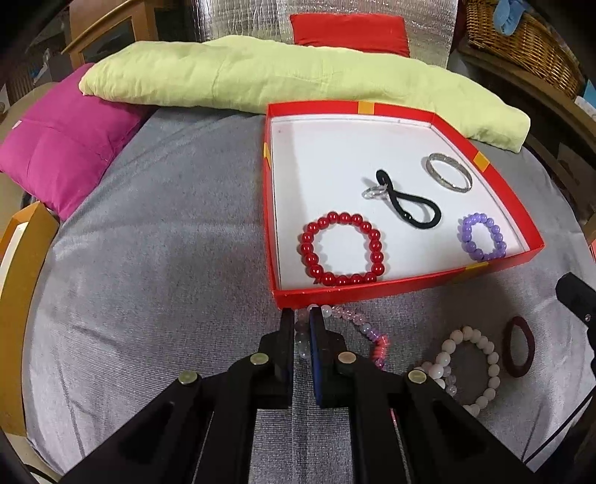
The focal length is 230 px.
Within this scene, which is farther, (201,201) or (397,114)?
(397,114)

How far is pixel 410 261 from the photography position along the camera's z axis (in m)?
0.154

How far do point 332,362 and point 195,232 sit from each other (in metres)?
0.152

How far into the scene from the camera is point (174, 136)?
0.892 ft

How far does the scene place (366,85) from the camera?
0.259 metres

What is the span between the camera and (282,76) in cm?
24.0

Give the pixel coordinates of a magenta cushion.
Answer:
[63, 145]

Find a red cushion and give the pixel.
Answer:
(350, 33)

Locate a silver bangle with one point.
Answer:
[449,171]

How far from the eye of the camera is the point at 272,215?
0.171 metres

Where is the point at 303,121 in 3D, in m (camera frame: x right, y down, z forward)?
(0.009, -0.183, 0.272)

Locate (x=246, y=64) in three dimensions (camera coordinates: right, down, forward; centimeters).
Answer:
(-7.0, -26.2, 22.6)

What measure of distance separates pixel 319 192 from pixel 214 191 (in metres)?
0.100

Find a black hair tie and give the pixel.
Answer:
(409, 201)

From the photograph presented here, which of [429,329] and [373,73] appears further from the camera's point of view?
[373,73]

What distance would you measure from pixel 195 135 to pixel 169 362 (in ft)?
0.935

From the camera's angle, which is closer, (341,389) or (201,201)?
(341,389)

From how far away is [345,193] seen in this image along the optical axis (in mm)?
192

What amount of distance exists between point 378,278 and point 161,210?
203 millimetres

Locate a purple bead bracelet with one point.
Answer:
(482, 236)

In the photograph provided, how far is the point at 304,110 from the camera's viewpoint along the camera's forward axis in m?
0.266

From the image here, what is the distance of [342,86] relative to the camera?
25.7 centimetres

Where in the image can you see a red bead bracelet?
(342, 248)
